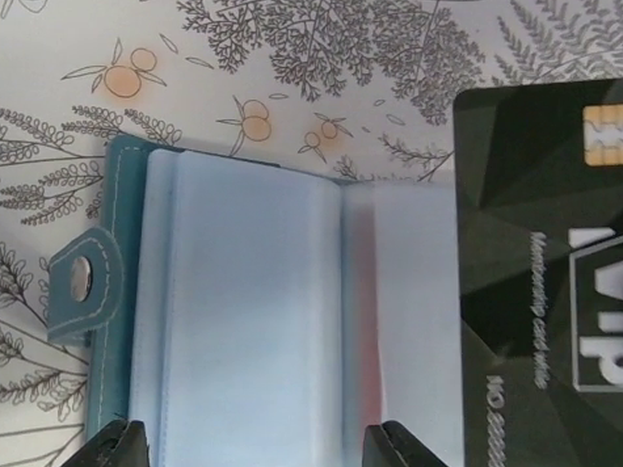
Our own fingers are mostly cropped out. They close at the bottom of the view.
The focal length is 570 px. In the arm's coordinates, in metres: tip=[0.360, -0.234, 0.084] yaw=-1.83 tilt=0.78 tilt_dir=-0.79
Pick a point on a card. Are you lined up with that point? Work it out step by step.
Card: pixel (614, 168)
Spot straight below the gripper: (151, 422)
Offset right in the picture ≈ 0.060 m
Offset up in the picture ≈ 0.049 m
Picture right, in the arm's axes = (cos(yaw), sin(yaw)) = (cos(-1.83), sin(-1.83)) = (-0.256, -0.967)
Picture up, in the arm's axes = (-sin(yaw), cos(yaw)) = (0.967, -0.256)
Move = offset right × picture right + offset up × picture up = 0.060 × (-0.256, -0.967) + 0.049 × (0.967, -0.256) = (0.032, -0.071) m
New position = tip + move = (0.360, -0.234) + (0.032, -0.071) = (0.392, -0.305) m
Distance to move = √(0.032² + (-0.071)²) = 0.078 m
Lined up (within 0.02 m)? 0.078 ≥ 0.02, so no
